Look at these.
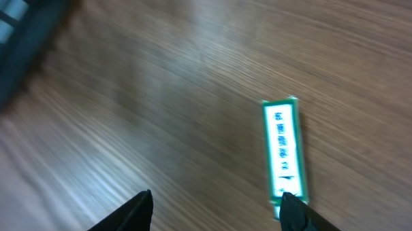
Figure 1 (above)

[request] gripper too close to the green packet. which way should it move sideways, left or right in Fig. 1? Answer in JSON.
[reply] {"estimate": "left"}
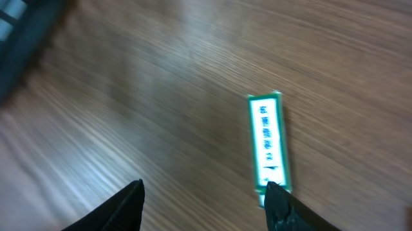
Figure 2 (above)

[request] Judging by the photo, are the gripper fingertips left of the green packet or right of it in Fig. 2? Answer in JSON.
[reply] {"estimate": "left"}
